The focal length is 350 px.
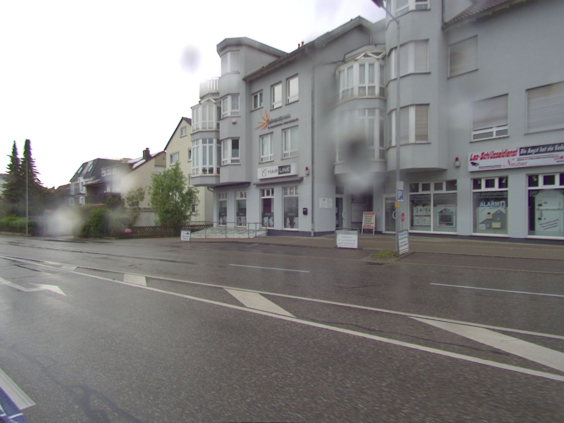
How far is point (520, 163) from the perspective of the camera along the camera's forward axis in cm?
1417

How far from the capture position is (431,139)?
51.8ft

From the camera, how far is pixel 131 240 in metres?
26.7

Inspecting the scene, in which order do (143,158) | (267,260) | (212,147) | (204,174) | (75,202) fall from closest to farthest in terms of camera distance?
(267,260)
(212,147)
(204,174)
(143,158)
(75,202)

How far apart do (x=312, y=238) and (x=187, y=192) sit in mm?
16051

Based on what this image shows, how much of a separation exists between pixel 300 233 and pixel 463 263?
32.2 feet

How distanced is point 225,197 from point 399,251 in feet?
50.2

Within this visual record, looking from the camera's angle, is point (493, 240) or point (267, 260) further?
point (493, 240)

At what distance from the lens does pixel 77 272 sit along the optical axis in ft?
32.6

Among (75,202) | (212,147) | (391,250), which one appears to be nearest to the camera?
(391,250)

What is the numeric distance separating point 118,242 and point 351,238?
18.4m

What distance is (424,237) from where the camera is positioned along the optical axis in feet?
56.4

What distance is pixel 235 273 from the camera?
23.9 meters

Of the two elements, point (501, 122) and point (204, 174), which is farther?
point (204, 174)

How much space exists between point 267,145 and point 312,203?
18.6 ft

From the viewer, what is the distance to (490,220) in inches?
608

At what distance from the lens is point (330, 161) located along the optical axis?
62.2 ft

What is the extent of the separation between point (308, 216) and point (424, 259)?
26.8 ft

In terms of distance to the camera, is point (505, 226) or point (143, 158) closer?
point (505, 226)

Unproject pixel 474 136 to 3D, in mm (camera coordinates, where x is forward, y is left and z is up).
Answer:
(15723, -8386, 3184)

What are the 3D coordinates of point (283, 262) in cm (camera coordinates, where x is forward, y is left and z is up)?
(1169, -4, -164)

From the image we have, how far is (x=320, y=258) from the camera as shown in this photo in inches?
498

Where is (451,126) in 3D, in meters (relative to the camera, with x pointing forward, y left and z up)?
(16.34, -7.70, 3.75)
